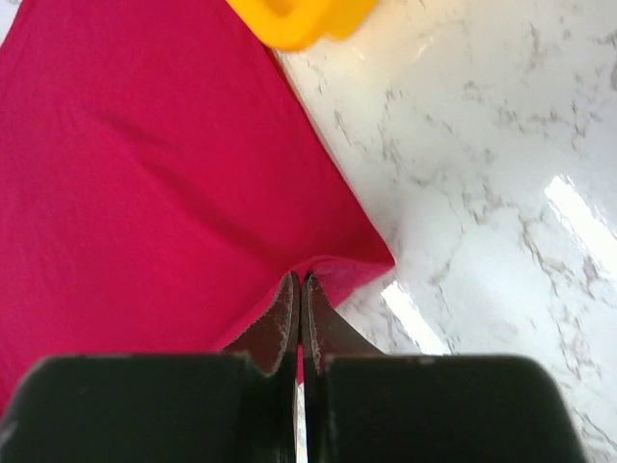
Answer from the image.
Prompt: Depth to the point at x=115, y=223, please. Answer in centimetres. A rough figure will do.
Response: Approximately 32 cm.

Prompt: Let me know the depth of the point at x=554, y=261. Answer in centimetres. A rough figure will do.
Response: Approximately 18 cm.

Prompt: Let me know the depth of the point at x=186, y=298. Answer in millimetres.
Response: Approximately 297 mm.

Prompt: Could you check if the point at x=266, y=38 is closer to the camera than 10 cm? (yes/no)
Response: No.

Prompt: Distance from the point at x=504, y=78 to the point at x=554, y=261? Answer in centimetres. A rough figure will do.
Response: Approximately 9 cm.

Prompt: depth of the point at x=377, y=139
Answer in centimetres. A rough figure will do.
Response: Approximately 21 cm.

